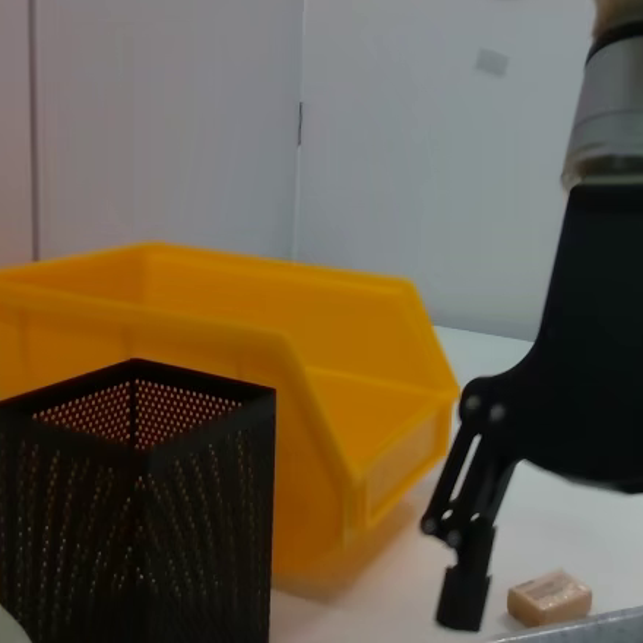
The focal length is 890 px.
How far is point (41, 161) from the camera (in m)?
0.541
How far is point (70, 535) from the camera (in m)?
0.296
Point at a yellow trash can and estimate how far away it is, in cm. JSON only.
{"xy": [344, 342], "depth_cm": 50.9}
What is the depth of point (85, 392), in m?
0.342
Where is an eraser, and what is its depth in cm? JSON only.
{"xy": [554, 598], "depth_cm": 38.8}
